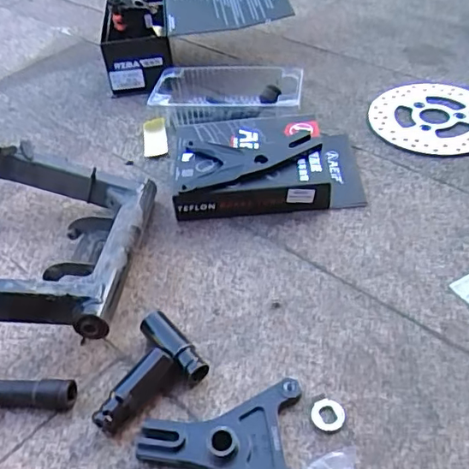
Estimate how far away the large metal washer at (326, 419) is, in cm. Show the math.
Endpoints: (310, 415), (345, 415)
Real span: about 3.0 cm
Span in pixels = 345 - 310 = 35 px
Focal length: about 550 px
Depth = focal length * real span / span in pixels = 550 * 3.0 / 35 = 47.1 cm
